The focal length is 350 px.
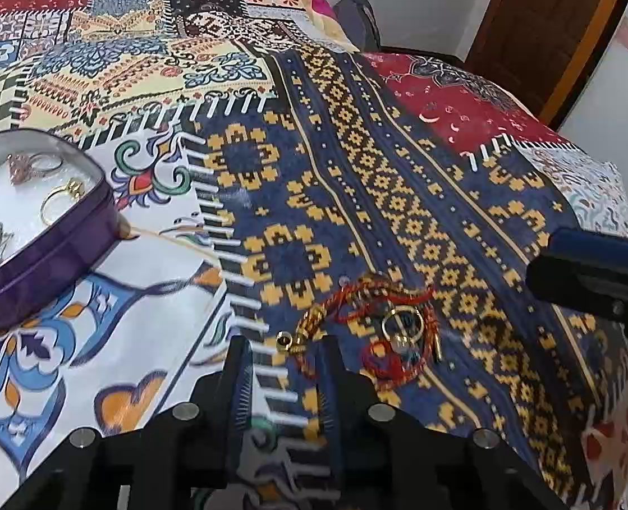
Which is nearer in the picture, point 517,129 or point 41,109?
point 41,109

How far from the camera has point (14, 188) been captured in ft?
0.377

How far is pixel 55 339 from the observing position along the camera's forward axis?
10.3 cm

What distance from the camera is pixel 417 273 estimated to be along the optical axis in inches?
6.64

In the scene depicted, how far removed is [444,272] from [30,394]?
19.0cm

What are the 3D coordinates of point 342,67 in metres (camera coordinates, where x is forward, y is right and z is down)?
(0.224, 0.023, -0.136)

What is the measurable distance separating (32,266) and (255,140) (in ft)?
0.437

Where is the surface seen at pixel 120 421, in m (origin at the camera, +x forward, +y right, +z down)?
(0.096, -0.066, 0.058)

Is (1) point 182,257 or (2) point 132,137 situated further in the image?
(2) point 132,137

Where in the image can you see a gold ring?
(402, 343)

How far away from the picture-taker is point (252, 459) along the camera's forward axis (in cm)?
10.1

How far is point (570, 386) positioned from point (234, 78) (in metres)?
0.248

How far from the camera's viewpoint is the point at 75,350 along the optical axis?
4.04 inches

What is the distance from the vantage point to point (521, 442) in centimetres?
11.1

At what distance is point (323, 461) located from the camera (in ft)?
0.347

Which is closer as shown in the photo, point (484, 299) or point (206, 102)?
point (484, 299)

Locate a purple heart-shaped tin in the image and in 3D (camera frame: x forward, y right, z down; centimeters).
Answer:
[21,230], at (10.5, -12.1, -1.1)

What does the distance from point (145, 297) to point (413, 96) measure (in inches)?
8.98

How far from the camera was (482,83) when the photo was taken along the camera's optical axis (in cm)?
26.4
